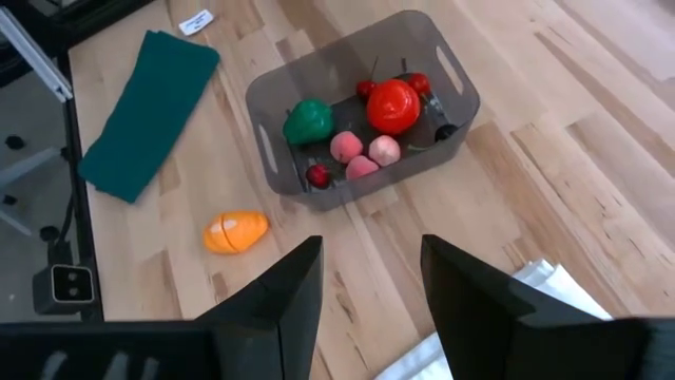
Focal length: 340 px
### Robot self-check: advance 20 cm in gripper direction; still short of the white cloth located at (423, 363)? (Y/N)
N

### Tell me the horizontal and vertical moves to align the end effector with the white cloth located at (423, 363).
You'd go 5.7 cm right and 18.6 cm down.

### how far do I still have to push forward to be even with the orange toy vegetable located at (392, 109)
25.7 cm or so.

### To line the hand up with the orange toy vegetable located at (392, 109), how far left or right, and how far up or down?
3.7 cm right and 1.2 cm up, roughly.

